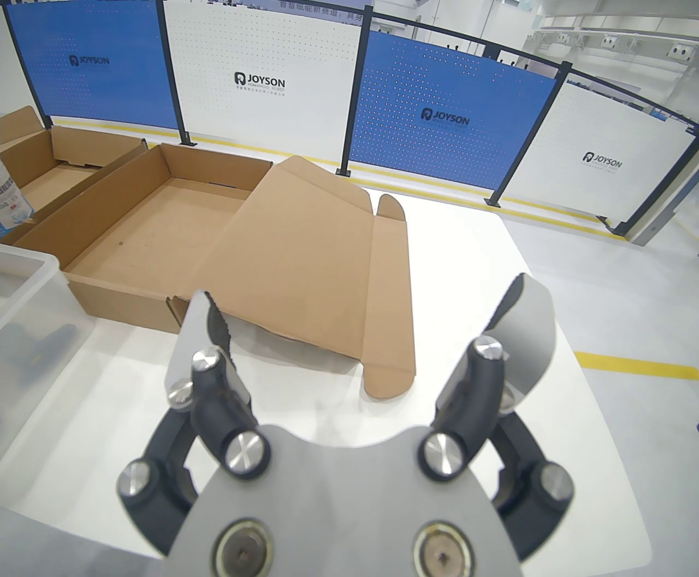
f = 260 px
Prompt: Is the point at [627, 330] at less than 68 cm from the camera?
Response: No

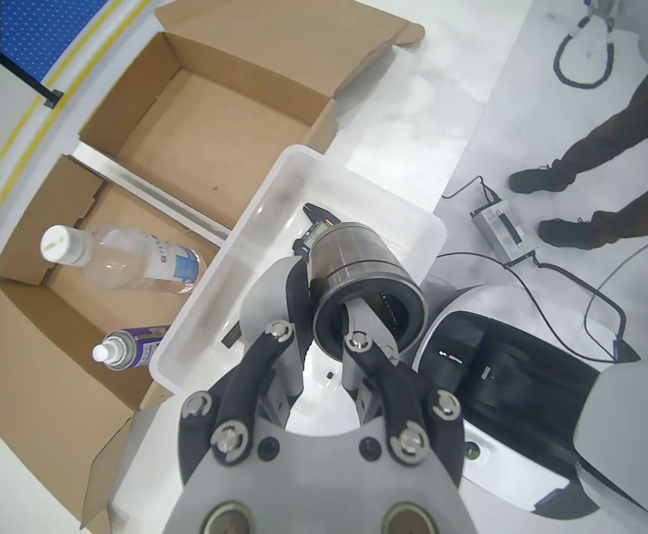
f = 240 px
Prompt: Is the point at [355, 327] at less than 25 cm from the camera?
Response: Yes

